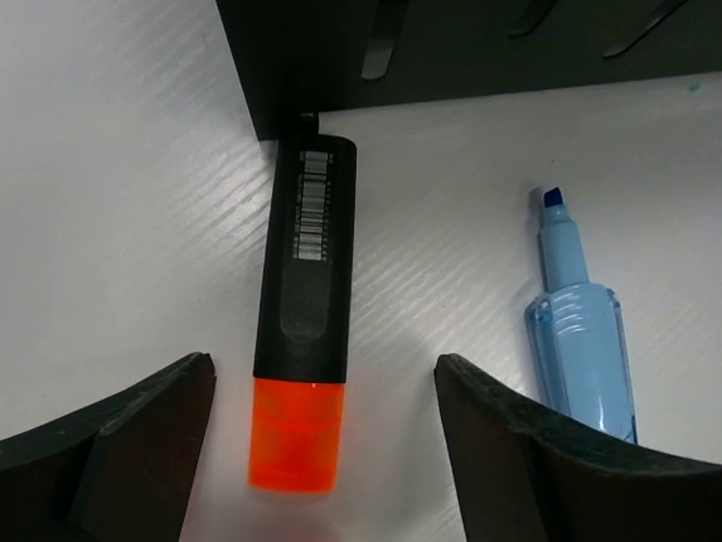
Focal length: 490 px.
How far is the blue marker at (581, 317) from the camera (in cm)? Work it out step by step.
Physical span ≈ 2.8 cm
Opposite edges: (527, 325), (620, 312)
Span in pixels = √((620 − 527)² + (325 − 312)²) = 94 px
Depth = focal length × physical span / span in pixels = 490 × 2.8 / 94 = 14.6 cm
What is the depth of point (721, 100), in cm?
16.4
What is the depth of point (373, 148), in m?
0.157
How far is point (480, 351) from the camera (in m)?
0.158
